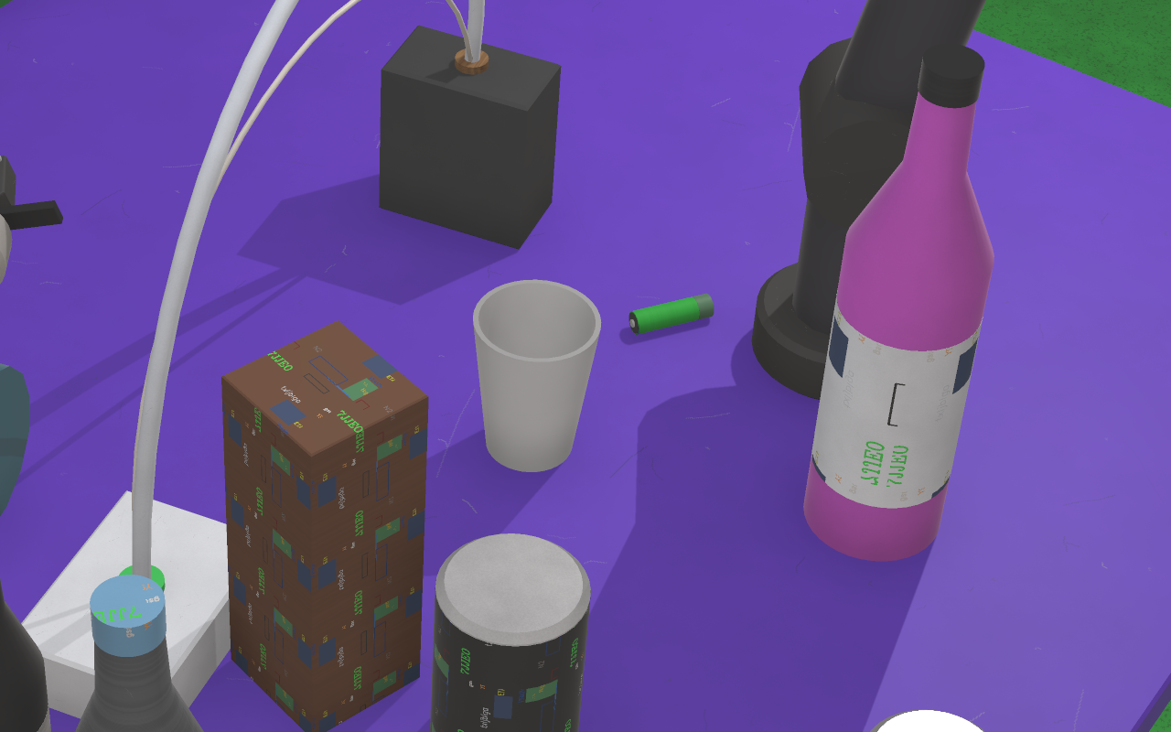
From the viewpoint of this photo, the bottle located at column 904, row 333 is 4.5 feet away.
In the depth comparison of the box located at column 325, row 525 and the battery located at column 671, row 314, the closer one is the box.
